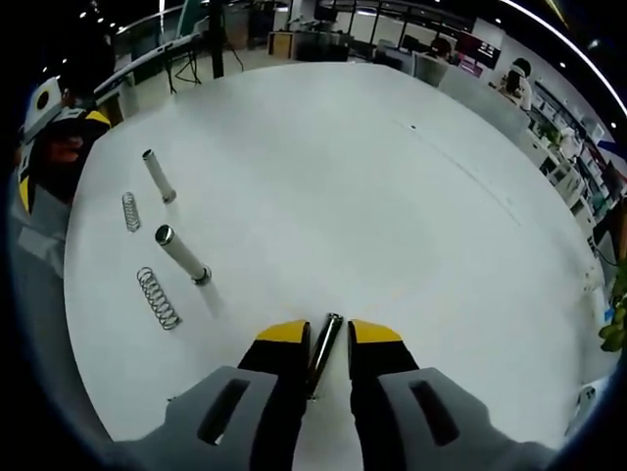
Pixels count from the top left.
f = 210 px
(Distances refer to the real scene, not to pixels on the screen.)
Going straight from the point at column 383, row 211 to the point at column 151, row 261 covers 214 mm.
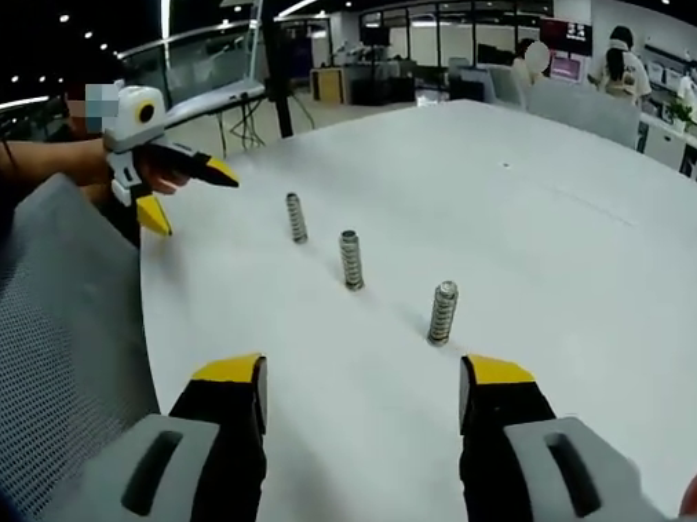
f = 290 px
Going straight from the point at column 299, row 40 to the point at column 292, row 455 covers 6535 mm.
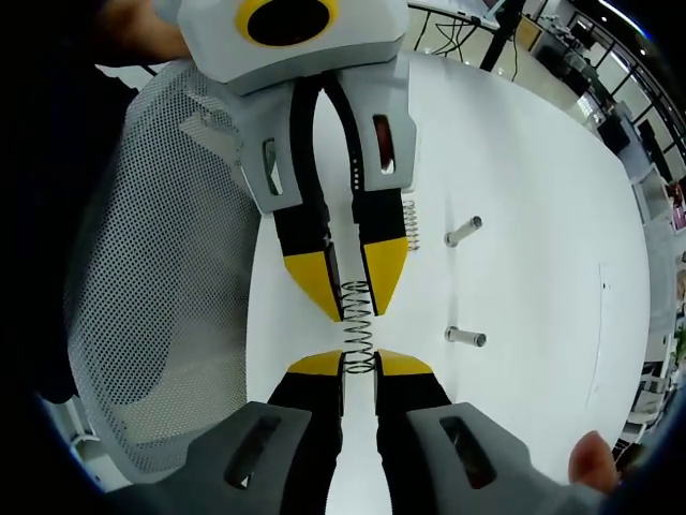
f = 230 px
Going straight from the point at column 224, row 225 to the point at column 424, row 338 covers 244 mm.
